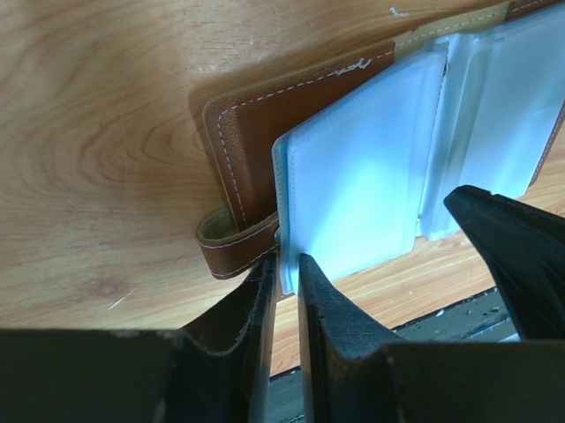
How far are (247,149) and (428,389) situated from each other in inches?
3.56

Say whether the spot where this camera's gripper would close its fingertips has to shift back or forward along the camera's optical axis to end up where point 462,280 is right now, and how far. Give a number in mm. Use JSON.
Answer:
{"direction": "forward", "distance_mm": 109}

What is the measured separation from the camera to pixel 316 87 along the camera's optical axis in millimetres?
108

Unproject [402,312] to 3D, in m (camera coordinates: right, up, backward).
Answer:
(0.079, -0.066, -0.248)

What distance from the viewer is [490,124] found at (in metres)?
0.14

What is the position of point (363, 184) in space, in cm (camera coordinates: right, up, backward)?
(2.8, 0.9, -13.3)

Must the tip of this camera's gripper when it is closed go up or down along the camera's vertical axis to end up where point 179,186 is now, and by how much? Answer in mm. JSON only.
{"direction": "up", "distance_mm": 26}

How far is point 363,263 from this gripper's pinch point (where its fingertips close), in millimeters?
38

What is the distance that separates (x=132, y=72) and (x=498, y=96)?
120 millimetres

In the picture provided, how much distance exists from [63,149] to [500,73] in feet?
0.45

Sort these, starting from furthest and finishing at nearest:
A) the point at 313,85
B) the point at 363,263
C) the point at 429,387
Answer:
the point at 363,263, the point at 313,85, the point at 429,387

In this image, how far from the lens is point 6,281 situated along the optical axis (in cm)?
11.0

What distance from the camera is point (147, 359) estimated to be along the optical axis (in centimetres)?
3.2

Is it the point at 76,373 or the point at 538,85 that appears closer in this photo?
the point at 76,373

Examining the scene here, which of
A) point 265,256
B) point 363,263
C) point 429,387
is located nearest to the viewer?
point 429,387

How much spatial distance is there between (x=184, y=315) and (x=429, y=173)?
0.11 m

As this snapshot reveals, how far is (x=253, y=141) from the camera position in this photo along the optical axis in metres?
0.11

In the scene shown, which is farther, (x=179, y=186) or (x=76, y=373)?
(x=179, y=186)

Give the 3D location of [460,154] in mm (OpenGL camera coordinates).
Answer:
(68, 22, -144)

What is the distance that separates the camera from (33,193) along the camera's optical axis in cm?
9.7

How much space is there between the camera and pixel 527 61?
13.0 centimetres

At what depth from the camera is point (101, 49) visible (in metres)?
0.08

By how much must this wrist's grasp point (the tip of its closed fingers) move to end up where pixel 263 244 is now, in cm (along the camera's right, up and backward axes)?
(-0.8, 0.8, 2.2)

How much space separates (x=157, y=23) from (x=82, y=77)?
0.02 meters

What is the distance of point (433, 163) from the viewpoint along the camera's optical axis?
14.5 cm

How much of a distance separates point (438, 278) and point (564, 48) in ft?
0.48

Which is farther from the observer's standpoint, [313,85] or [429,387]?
[313,85]
